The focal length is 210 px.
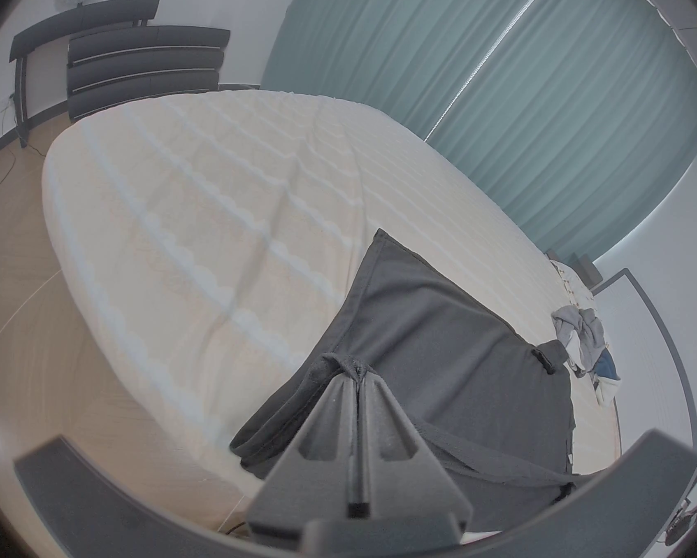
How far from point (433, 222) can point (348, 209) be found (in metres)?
0.212

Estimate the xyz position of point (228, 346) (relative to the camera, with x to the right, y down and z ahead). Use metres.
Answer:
(-0.089, 0.050, 0.143)

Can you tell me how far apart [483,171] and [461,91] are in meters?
0.598

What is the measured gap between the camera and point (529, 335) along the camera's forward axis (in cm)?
35.9

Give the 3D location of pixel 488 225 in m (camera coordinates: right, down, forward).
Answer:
(0.486, -0.182, 0.643)

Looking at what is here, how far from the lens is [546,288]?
657 mm

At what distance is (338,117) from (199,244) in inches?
24.43

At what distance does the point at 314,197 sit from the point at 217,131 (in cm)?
20.9

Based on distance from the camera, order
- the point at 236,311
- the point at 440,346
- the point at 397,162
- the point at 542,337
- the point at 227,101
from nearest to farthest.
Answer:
the point at 236,311 < the point at 440,346 < the point at 227,101 < the point at 542,337 < the point at 397,162

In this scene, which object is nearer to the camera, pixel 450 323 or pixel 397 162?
pixel 450 323

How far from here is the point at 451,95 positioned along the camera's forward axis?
1.079 m

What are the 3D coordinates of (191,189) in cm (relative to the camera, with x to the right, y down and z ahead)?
(-17.4, -9.5, 19.1)

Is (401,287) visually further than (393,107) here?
No

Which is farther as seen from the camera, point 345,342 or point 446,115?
point 446,115

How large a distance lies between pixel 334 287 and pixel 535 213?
1.853 metres

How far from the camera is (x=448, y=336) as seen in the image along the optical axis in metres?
0.229

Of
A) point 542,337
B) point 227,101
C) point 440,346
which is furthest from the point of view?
point 542,337

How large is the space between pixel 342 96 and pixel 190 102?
1.709 m

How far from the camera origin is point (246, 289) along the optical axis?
17.2 centimetres

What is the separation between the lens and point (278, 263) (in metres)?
0.201

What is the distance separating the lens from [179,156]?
204 mm

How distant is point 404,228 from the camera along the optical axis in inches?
13.45

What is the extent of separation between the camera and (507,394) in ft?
0.737
